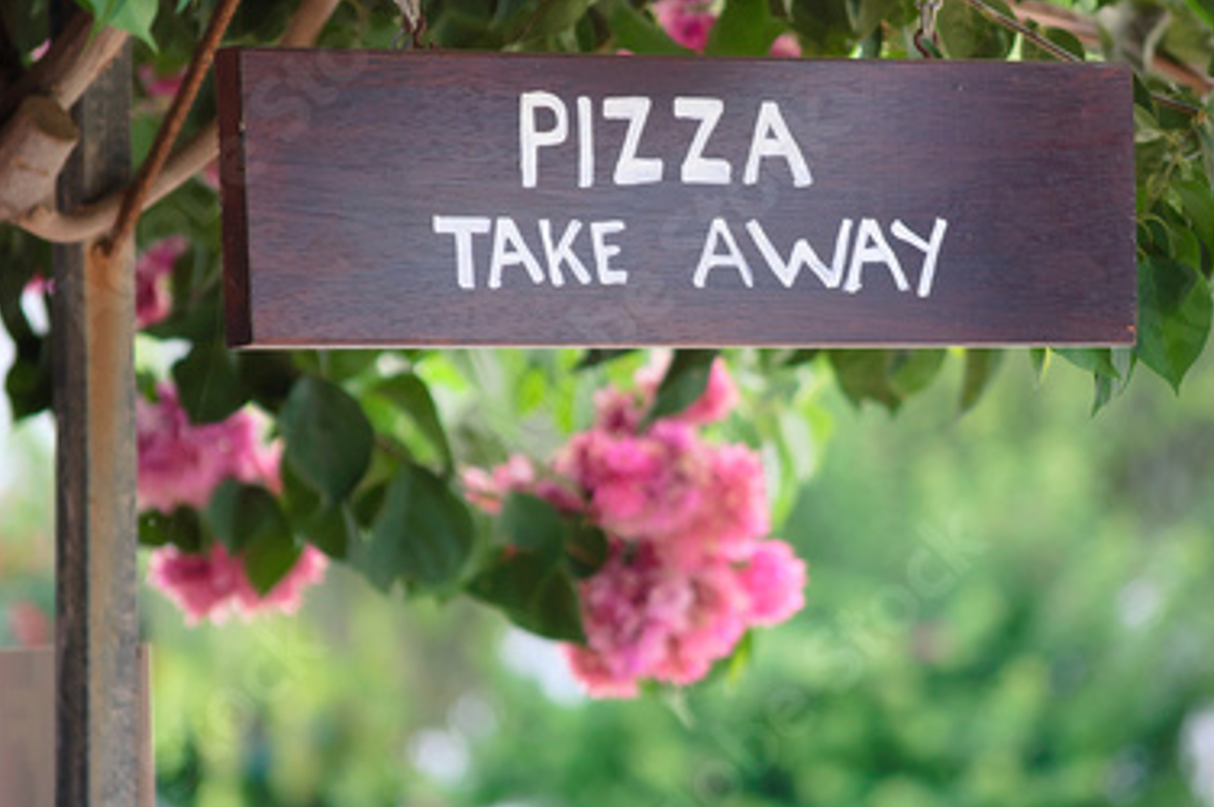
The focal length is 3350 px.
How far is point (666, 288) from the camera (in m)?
2.12
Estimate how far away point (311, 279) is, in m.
2.06
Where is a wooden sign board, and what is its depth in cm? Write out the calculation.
Location: (669, 198)
Edge pixels: (224, 192), (1128, 204)
Span in the image = √((1128 − 224)² + (204 − 192)²) = 904 px
Actual span ≈ 57.3 cm
Depth = focal length × actual span ÷ span in the image = 3350 × 57.3 ÷ 904 = 212.3 cm
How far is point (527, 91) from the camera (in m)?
2.10
